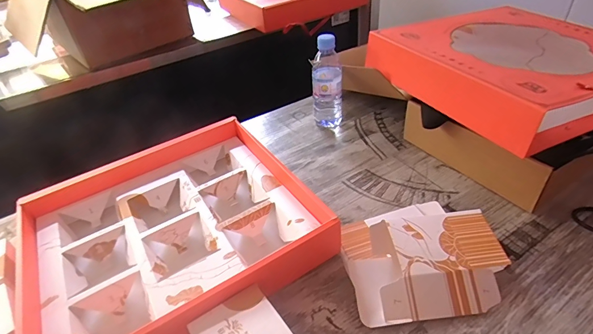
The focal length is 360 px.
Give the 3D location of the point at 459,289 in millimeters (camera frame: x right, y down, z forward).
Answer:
(193, 146, 423)

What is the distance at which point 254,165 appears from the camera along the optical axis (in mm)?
611

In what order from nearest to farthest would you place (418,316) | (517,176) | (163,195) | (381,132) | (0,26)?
(418,316), (517,176), (163,195), (381,132), (0,26)

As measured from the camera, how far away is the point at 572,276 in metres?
0.444

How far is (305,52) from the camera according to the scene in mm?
1023

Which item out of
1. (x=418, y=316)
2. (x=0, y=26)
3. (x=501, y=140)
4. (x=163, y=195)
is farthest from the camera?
(x=0, y=26)

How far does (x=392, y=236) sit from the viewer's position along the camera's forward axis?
464 millimetres

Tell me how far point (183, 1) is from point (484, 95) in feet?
2.752

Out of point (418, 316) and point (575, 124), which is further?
point (575, 124)

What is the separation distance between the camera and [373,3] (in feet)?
3.935

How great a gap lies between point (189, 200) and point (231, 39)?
0.664 meters

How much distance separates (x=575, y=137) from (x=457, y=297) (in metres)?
0.291

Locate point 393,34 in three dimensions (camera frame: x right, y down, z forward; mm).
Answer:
(175, -238, 642)

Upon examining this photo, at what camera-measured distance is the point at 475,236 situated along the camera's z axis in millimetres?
459

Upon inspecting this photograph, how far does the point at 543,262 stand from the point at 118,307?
55.0 cm

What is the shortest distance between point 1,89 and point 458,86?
1.185 m

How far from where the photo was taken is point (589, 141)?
18.84 inches

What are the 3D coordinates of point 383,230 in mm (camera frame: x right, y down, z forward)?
(115, 84, 472)

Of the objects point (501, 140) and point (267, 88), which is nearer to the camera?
point (501, 140)

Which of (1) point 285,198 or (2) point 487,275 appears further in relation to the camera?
(1) point 285,198

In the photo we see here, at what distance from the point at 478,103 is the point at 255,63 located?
733 mm

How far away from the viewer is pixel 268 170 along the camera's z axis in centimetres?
59.8

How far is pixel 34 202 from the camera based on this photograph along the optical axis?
554mm
